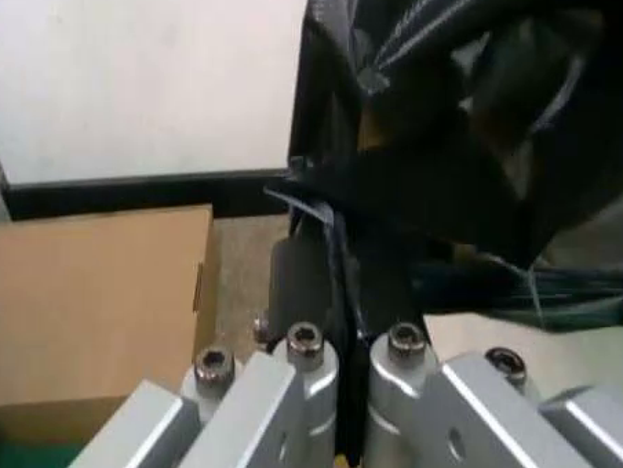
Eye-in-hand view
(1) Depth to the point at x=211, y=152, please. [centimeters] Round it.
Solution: 49 centimeters
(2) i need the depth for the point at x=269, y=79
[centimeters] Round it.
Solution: 46 centimeters
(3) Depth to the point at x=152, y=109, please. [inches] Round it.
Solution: 18 inches
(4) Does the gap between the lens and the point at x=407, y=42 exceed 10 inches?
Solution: Nope
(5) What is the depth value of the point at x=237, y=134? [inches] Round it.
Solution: 19 inches
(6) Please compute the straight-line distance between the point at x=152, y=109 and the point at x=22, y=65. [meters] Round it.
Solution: 0.14 meters
